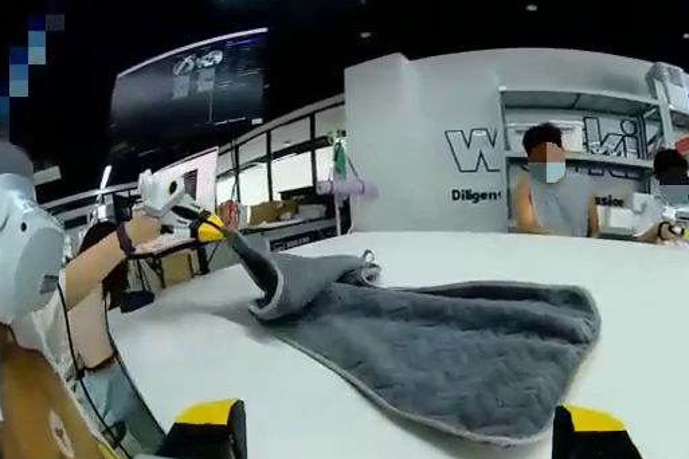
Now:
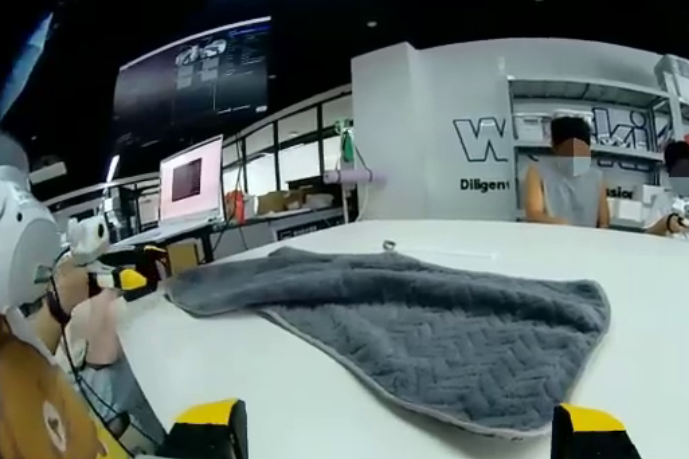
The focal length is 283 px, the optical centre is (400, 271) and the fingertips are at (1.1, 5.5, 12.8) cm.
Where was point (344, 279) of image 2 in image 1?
[341, 292]
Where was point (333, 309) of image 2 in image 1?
[332, 323]
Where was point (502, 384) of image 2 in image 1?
[497, 394]
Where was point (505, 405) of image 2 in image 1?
[500, 415]
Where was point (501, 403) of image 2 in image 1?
[496, 412]
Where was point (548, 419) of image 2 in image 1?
[544, 424]
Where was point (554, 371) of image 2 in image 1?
[545, 382]
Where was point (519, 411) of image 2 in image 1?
[513, 420]
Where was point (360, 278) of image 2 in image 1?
[357, 291]
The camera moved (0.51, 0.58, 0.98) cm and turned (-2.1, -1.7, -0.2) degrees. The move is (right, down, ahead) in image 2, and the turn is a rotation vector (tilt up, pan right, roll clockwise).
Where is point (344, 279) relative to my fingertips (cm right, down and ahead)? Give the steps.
In image 1: (341, 292)
Lens distortion: small
With the camera's turn undone = (341, 292) rotated by (2.1, 1.7, 0.2) degrees = (350, 281)
Shift in x = 350 − 344 = 6 px, too small to triangulate
Depth by eye ≈ 37.5 cm
Right of the camera = (x − centre x) × depth / focal length = (344 − 400) × 37.5 / 283 = -7.4 cm
Down from the camera = (y − centre y) × depth / focal length = (279 − 271) × 37.5 / 283 = 1.1 cm
Offset = (right, down, depth) − fingertips = (-7.4, 1.1, 37.5) − (1.1, 5.5, 12.8) = (-8.5, -4.4, 24.7) cm
Would closing now pinch that exact spot? no
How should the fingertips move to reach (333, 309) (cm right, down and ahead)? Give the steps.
In image 1: (332, 323)
Lens distortion: small
With the camera's turn undone = (332, 323) rotated by (2.1, 1.7, 0.2) degrees = (341, 312)
Shift in x = 341 − 333 = 8 px, too small to triangulate
Depth by eye ≈ 33.5 cm
Right of the camera ≈ -8.1 cm
Down from the camera ≈ 4.6 cm
Offset = (right, down, depth) − fingertips = (-8.1, 4.6, 33.5) − (1.1, 5.5, 12.8) = (-9.2, -0.9, 20.7) cm
Would closing now pinch that exact spot? no
